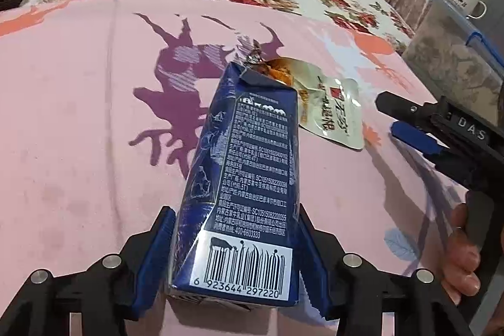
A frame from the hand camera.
how wide the dark blue drink carton at pixel (233, 242) is in cm? Answer in JSON.
Answer: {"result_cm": 4.5}
which one is more distant the pink bedspread at pixel (46, 145) or the dark blue drink carton at pixel (233, 242)
Answer in JSON.
Answer: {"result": "pink bedspread"}
